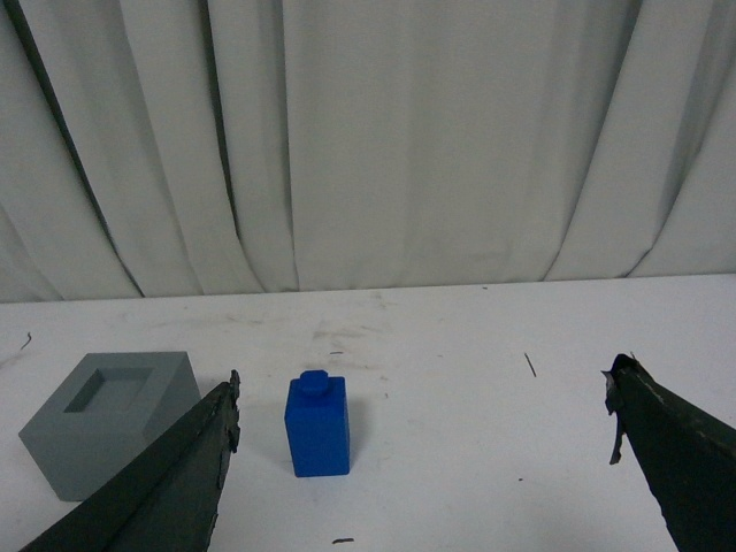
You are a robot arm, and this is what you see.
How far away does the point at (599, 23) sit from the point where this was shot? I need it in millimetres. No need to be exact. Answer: About 458 mm.
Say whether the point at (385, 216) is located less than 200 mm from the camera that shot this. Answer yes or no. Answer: No.
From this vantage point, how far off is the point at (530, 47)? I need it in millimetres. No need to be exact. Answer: About 452 mm.
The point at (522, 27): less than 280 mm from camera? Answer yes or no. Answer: No.
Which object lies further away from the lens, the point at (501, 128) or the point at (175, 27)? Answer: The point at (501, 128).
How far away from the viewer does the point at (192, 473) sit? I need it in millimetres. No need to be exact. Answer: About 79 mm.
